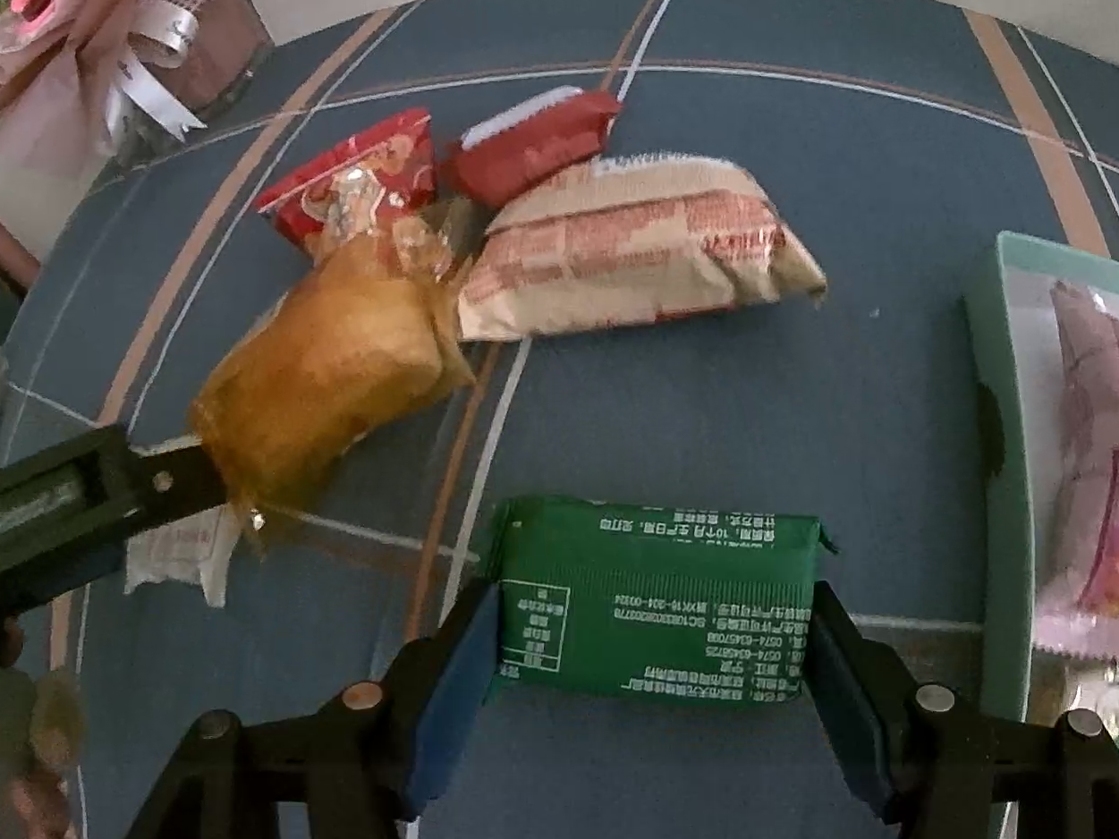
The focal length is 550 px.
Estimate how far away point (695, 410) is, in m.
0.149
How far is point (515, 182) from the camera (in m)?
0.144
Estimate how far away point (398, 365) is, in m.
0.123
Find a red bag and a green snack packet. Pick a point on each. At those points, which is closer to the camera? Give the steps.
Red bag: pixel (550, 132), depth ≈ 13.9 cm
Green snack packet: pixel (644, 601), depth ≈ 10.5 cm
Comparison: 10.5 < 13.9
Closer: green snack packet
